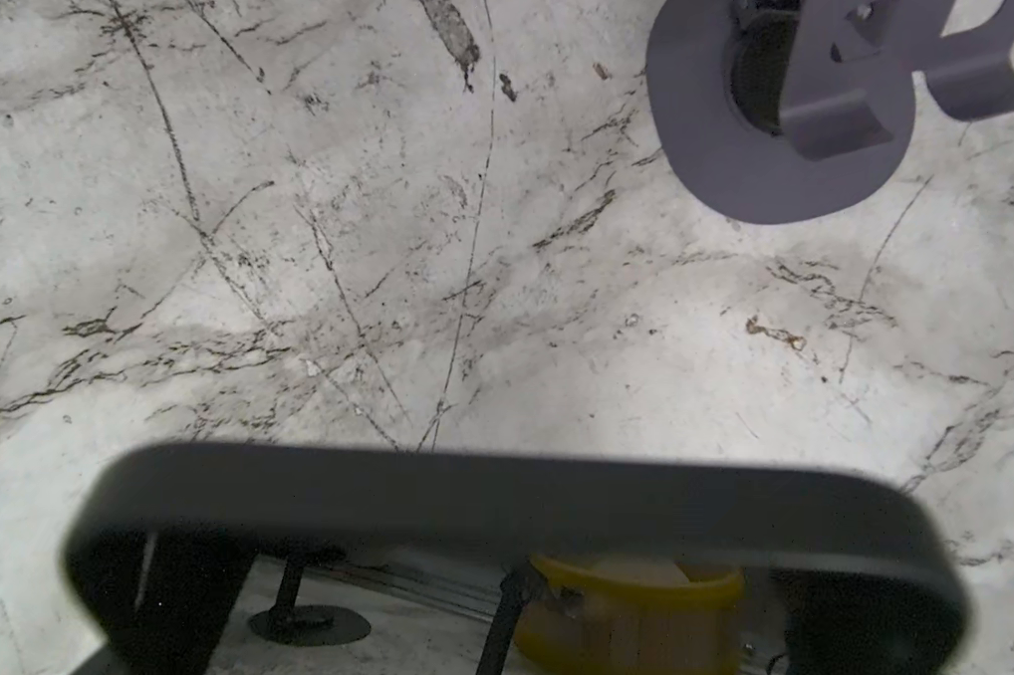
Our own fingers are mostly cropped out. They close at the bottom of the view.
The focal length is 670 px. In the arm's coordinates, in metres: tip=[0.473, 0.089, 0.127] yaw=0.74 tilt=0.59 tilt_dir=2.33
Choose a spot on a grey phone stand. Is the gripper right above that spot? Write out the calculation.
Grey phone stand: pixel (808, 62)
Where the gripper would land: (497, 514)
Error right in the image ≈ 0.070 m
Error up in the image ≈ 0.106 m
Image right, in the arm's axes = (cos(yaw), sin(yaw)) = (cos(0.74), sin(0.74)) = (0.738, 0.674)
Image up, in the arm's axes = (-sin(yaw), cos(yaw)) = (-0.674, 0.738)
Move = error right × image right + error up × image up = 0.070 × (0.738, 0.674) + 0.106 × (-0.674, 0.738) = (-0.020, 0.125) m
New position = tip + move = (0.473, 0.089) + (-0.020, 0.125) = (0.453, 0.214) m
Length of the move = √((-0.020)² + 0.125²) = 0.127 m
Lined up (within 0.02 m)? 0.127 ≥ 0.02, so no
